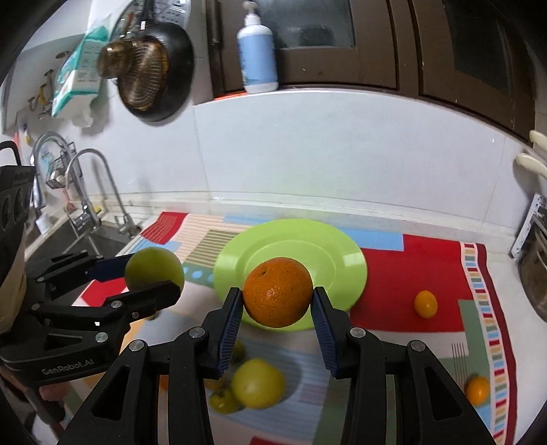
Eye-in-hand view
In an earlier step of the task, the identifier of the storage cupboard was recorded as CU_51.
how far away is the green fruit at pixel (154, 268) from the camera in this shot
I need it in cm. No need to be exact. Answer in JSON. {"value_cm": 13}
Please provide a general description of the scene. The photo shows a kitchen counter covered by a multicoloured striped cloth, with a plate and several round fruits on it. A black gripper is in the foreground, and a round orange fruit is between its fingers. A sink with taps is on the left, and cupboards are mounted on the wall behind.
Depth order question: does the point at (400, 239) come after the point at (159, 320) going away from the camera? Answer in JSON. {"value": true}
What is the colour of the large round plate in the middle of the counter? Light green
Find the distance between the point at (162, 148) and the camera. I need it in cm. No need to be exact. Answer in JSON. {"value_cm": 39}
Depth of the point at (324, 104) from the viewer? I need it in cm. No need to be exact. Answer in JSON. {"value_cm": 27}
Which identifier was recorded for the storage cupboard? CU_51
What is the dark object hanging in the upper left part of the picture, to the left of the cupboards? It is a frying pan.
